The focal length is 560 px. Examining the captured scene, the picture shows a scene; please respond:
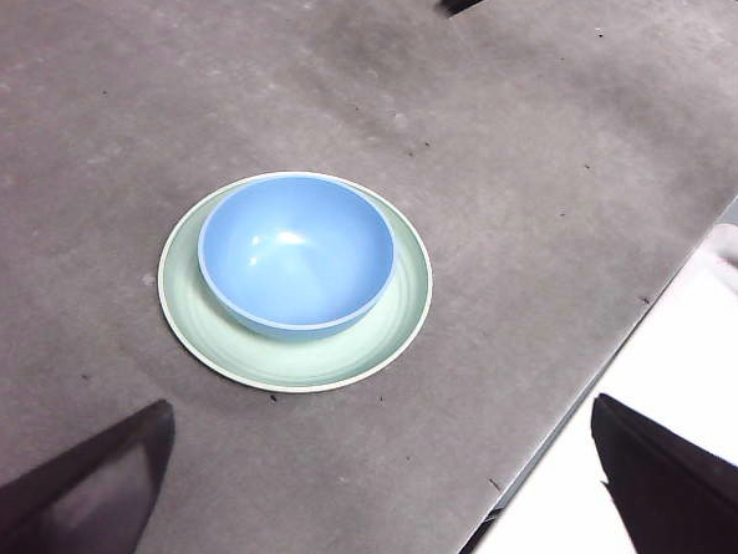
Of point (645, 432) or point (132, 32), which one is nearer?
point (645, 432)

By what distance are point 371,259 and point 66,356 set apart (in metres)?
0.222

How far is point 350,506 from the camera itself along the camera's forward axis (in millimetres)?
355

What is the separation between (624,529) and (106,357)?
36.3cm

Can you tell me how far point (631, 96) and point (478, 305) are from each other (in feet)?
1.233

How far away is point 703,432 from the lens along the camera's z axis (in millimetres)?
411

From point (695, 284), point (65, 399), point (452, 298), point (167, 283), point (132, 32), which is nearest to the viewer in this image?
point (65, 399)

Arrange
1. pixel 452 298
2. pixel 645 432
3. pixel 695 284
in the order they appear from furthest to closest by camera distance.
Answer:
pixel 695 284 > pixel 452 298 > pixel 645 432

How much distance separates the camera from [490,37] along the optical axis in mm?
687

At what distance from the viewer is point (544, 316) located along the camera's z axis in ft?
1.494

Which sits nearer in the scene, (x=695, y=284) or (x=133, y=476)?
(x=133, y=476)

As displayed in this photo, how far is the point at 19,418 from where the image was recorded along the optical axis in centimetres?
36.2

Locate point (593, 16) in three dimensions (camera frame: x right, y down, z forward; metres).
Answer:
(0.298, -0.347, 0.748)

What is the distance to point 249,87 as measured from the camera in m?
0.576

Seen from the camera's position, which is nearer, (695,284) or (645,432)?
(645,432)

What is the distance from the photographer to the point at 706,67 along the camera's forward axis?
0.711 meters

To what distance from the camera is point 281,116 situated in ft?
1.826

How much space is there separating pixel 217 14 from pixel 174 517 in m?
0.535

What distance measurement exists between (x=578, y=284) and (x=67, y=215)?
1.382 ft

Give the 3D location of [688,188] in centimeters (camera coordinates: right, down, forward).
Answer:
(32.6, -9.0, 57.0)

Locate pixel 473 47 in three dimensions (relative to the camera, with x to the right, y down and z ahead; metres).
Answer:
(0.124, -0.272, 0.669)

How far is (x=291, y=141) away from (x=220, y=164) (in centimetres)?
7.1

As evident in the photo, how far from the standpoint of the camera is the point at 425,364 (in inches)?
16.49
